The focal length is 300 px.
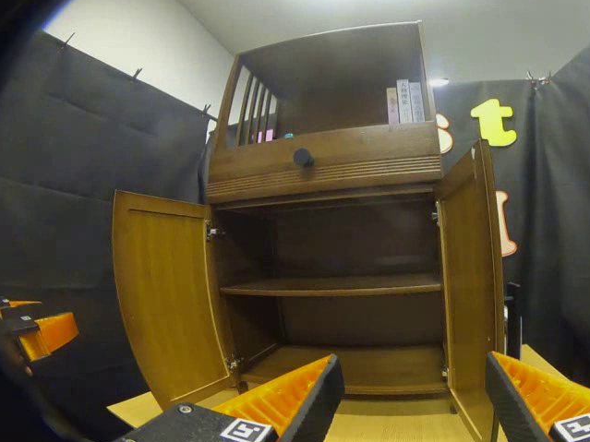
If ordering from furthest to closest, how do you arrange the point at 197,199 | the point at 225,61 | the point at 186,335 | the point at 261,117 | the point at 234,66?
the point at 225,61, the point at 197,199, the point at 261,117, the point at 234,66, the point at 186,335

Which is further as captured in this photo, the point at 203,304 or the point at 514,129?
the point at 514,129

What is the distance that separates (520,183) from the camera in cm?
96.8

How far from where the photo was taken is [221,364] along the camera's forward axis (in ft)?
2.138

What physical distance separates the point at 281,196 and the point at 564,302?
985 mm

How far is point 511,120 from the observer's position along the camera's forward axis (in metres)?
1.012

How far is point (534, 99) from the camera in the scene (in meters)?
0.953

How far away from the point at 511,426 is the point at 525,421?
1.9 centimetres

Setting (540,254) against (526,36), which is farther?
(526,36)

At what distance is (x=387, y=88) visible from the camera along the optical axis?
843 millimetres

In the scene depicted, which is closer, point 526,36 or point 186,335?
point 186,335

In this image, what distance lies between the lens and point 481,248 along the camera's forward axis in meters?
0.280

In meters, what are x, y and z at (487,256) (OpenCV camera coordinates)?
(0.199, 0.043, 0.260)

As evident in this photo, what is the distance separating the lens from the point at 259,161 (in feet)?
2.245

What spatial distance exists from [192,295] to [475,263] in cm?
58.1

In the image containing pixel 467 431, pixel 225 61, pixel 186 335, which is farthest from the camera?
pixel 225 61

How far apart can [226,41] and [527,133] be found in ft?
7.872

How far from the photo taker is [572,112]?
0.654 m

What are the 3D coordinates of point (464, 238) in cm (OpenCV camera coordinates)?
(22.9, 2.8, 35.3)

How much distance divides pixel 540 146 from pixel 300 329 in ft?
4.306

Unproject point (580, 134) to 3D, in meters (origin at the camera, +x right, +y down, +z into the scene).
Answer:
(0.942, -0.373, 0.623)

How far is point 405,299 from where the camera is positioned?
86.0cm

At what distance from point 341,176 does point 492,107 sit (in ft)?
3.450
